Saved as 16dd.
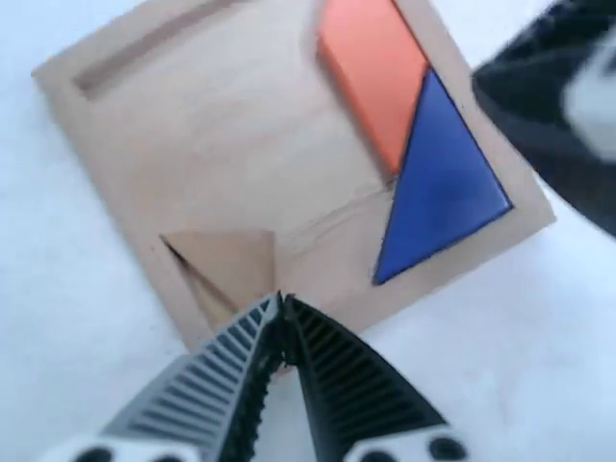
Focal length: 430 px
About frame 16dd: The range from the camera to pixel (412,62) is 13.3 cm.
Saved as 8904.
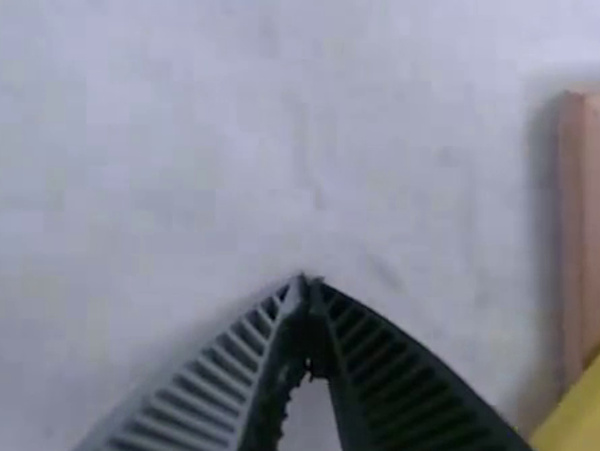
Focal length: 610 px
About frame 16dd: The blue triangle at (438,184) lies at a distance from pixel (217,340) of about 7.9 cm.
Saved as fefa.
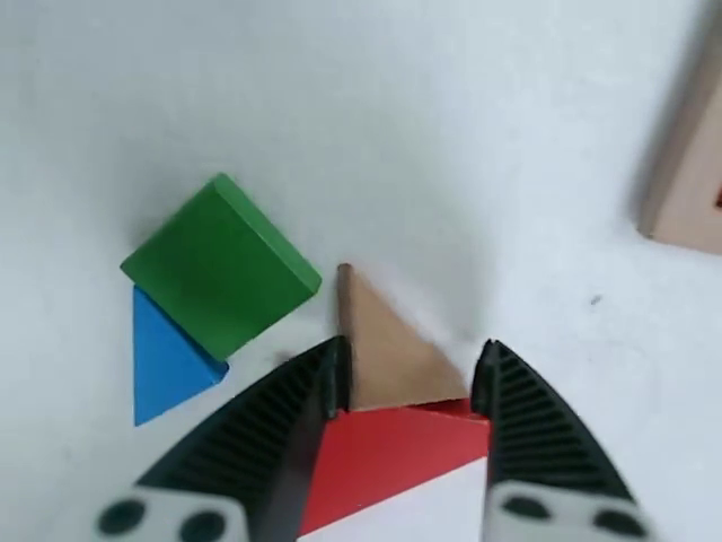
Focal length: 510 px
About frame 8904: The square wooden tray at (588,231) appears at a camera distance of 10.2 cm.
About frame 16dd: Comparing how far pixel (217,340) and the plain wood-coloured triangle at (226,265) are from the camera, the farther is the plain wood-coloured triangle at (226,265).
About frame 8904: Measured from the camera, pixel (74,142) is 10.0 cm away.
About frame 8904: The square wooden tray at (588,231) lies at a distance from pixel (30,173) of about 9.4 cm.
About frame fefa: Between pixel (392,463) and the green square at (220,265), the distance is 7.8 cm.
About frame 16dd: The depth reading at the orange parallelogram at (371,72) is 13.3 cm.
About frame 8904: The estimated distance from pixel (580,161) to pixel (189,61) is 6.6 cm.
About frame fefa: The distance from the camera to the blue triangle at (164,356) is 13.7 cm.
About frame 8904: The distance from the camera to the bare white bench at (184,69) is 9.7 cm.
